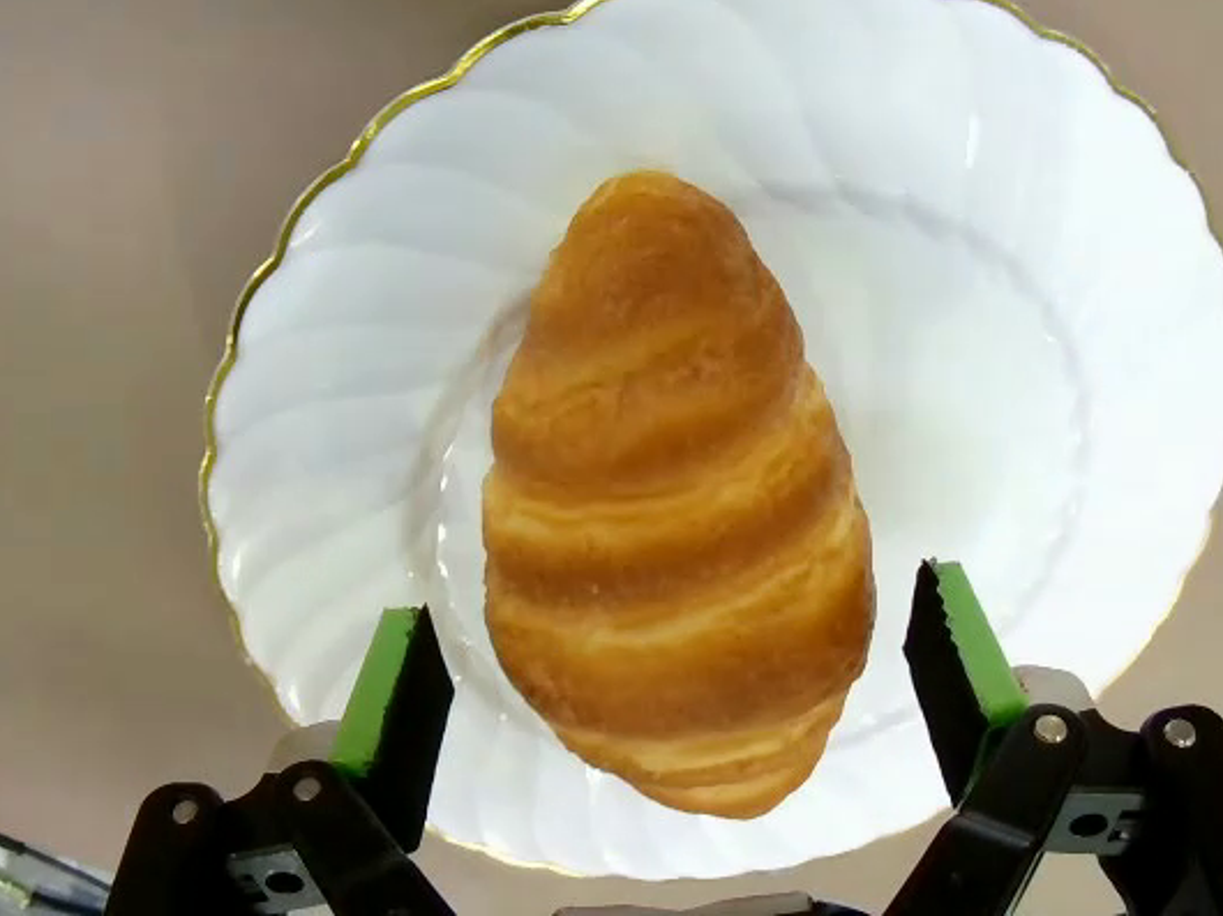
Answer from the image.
Starting at the middle of the photo, does the path to the round white plate at x=1023, y=317 head away from or towards the left border? away from
Where would you grab the round white plate at x=1023, y=317, its left or right side, to pull it out toward the nearest side edge of the image? right
